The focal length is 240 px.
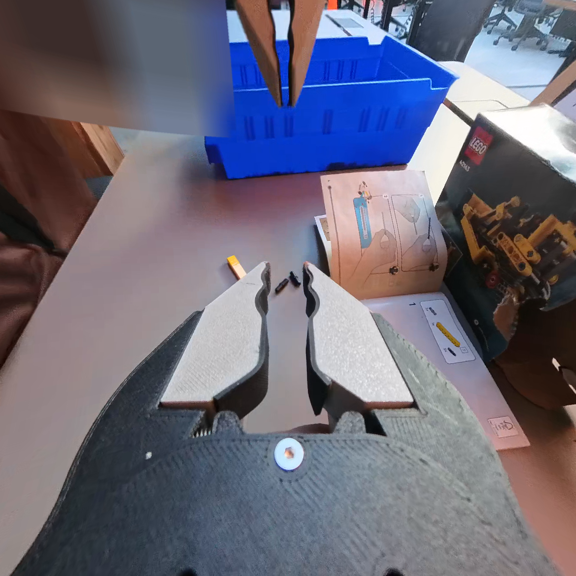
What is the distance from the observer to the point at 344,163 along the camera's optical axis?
0.34 meters

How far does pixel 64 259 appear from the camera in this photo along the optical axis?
26.9cm

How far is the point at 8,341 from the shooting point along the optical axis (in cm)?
20.4

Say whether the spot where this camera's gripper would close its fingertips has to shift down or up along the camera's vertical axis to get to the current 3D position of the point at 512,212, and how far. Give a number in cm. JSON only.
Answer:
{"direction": "up", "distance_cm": 3.4}

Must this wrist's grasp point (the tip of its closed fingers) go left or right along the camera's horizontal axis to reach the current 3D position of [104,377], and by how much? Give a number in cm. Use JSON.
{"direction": "left", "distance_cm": 13.9}

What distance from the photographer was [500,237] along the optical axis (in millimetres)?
165

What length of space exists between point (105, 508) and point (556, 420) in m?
0.25

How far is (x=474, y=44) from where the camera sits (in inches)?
138.94

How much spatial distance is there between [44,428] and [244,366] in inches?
7.56

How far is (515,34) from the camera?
358.7 centimetres

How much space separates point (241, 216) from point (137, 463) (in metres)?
0.27

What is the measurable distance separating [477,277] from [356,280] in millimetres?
91

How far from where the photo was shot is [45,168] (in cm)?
26.4

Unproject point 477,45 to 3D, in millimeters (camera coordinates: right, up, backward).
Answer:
(2776, 3553, -3536)

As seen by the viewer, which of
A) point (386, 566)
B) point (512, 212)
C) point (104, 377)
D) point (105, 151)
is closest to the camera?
point (386, 566)

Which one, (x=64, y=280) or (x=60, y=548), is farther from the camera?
(x=64, y=280)

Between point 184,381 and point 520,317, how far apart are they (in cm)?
20.1

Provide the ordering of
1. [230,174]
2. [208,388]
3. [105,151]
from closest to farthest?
[208,388], [230,174], [105,151]

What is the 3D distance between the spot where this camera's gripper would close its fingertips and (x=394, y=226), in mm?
117

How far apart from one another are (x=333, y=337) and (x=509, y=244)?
0.16 m

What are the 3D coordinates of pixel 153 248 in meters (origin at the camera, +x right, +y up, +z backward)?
(-0.146, 0.043, -0.262)

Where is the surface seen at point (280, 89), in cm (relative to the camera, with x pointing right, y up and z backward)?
(-0.6, 15.4, -18.7)

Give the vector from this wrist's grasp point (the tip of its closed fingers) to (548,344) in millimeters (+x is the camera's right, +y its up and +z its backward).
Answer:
(173, -52, -7)

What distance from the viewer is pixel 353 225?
0.690ft

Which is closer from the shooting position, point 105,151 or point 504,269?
point 504,269

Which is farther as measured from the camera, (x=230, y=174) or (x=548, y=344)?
(x=230, y=174)

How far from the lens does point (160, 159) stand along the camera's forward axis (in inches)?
14.64
